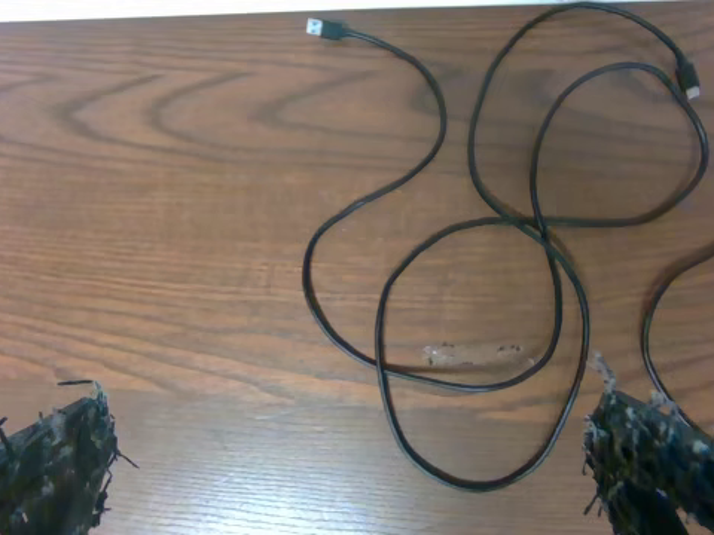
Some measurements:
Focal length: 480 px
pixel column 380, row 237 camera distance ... 397 millimetres
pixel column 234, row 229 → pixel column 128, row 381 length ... 153 millimetres
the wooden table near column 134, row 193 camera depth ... 424 millimetres
